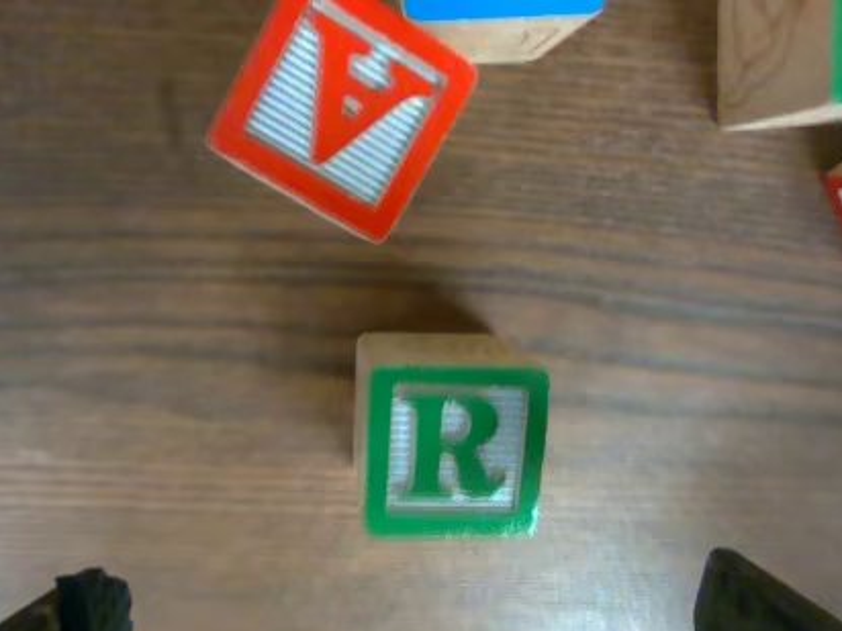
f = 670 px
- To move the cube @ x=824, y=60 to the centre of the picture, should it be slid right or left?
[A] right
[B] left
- B
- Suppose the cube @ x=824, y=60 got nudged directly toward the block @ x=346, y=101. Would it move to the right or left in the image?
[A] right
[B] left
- B
